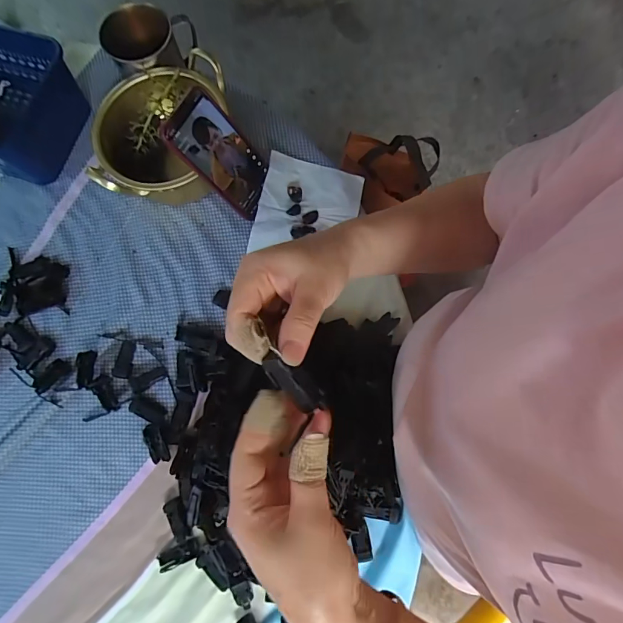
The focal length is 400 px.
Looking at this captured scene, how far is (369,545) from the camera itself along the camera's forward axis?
1.509 feet

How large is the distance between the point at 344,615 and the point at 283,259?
0.656 feet

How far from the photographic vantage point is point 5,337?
0.529 m

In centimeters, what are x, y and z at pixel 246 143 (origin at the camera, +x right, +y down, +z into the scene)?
(-8.4, -21.6, 51.7)

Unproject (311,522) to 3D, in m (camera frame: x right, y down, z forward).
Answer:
(0.000, 0.111, 0.211)

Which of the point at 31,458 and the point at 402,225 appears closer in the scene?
the point at 402,225

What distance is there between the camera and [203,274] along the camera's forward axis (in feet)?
1.793

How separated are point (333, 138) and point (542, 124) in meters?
0.786

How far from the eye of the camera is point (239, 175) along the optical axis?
522mm

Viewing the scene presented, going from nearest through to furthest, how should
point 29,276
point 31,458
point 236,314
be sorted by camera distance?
point 236,314 → point 31,458 → point 29,276

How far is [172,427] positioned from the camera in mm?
496

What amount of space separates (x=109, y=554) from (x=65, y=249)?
398 mm

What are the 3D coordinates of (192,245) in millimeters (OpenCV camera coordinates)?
(-165, -91, 555)

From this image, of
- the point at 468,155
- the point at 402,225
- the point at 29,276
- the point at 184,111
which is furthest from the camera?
the point at 468,155

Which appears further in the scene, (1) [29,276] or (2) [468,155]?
(2) [468,155]

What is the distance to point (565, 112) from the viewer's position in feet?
5.020

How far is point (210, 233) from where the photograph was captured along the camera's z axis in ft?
1.832

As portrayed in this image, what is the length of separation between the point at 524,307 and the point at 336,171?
0.406m

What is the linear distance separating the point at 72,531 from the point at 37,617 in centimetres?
9.1

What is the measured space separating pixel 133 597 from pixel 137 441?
0.562 ft

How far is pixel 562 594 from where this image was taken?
173mm

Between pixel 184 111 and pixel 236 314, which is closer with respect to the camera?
pixel 236 314

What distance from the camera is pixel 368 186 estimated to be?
0.815 meters
